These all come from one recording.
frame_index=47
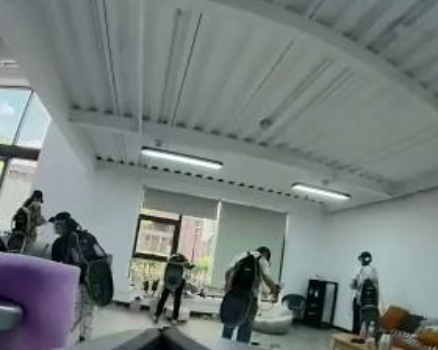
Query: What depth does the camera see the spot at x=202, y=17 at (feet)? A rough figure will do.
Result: 6
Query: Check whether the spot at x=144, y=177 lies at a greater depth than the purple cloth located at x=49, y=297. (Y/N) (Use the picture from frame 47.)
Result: Y
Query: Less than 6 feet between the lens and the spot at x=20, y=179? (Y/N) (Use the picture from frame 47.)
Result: N
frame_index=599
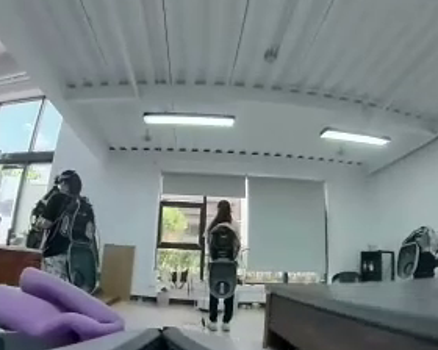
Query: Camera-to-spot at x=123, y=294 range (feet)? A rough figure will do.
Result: 12
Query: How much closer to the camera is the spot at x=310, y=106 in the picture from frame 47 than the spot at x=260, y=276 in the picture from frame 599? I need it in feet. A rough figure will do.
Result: 6
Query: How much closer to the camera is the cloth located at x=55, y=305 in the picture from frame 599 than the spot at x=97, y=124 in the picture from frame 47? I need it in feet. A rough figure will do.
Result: 9
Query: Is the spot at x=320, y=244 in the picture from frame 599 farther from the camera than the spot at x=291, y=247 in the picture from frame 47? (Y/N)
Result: N
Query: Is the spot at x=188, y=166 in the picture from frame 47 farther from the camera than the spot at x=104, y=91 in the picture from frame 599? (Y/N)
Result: Y
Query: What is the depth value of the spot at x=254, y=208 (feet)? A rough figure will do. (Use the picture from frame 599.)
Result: 16
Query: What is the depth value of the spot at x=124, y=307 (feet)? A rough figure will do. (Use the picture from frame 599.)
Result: 10
